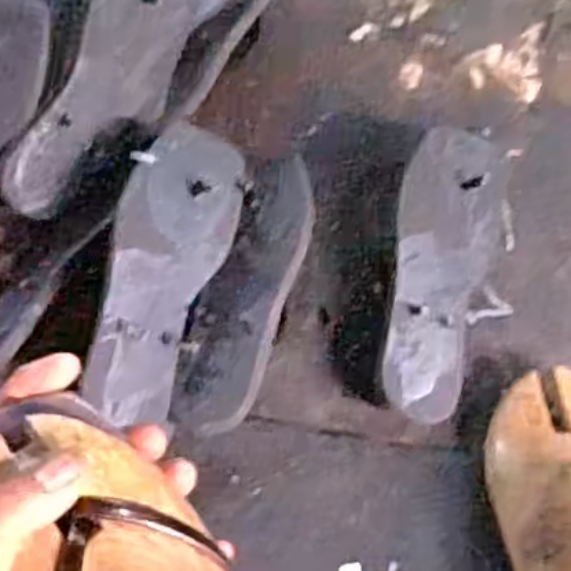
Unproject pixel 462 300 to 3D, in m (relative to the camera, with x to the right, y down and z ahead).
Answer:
(0.131, 0.011, 0.655)

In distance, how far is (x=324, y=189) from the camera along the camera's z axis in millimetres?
715

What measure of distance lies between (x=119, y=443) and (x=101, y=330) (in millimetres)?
248

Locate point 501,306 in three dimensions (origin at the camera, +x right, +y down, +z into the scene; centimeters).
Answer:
(16.1, 1.6, 66.5)

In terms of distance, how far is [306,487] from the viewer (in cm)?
60.0

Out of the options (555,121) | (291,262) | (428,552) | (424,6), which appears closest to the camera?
(428,552)

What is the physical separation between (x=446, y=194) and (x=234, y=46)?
0.791 feet

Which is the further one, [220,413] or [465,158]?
[465,158]

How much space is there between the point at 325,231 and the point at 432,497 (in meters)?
0.224

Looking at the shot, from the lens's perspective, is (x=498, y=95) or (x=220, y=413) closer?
(x=220, y=413)

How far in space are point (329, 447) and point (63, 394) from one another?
28.1 centimetres

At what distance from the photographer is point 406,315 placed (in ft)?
2.055

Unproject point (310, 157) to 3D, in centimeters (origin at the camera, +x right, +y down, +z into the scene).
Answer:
(2.0, -10.4, 73.0)

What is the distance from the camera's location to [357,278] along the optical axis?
684mm

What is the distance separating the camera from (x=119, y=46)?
0.678m

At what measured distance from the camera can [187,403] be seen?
0.603 meters

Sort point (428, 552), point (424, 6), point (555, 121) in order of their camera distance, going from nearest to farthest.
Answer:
point (428, 552) < point (555, 121) < point (424, 6)

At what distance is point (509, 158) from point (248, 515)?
355 mm

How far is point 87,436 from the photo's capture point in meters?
0.347

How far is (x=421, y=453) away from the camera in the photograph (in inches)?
23.85

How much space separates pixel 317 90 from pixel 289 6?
10.8cm

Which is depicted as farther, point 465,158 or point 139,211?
point 465,158

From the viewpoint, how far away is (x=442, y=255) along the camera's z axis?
660 mm
